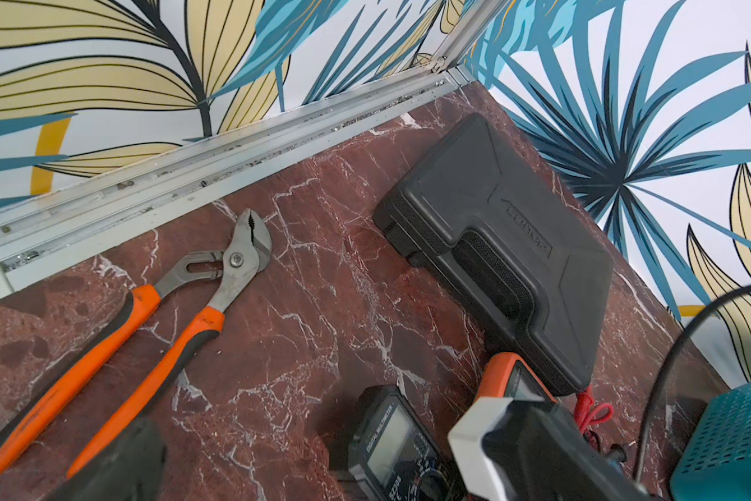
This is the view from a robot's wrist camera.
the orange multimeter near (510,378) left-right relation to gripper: right
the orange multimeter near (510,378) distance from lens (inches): 12.2
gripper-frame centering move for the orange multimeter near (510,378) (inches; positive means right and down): [5.4, 6.4]
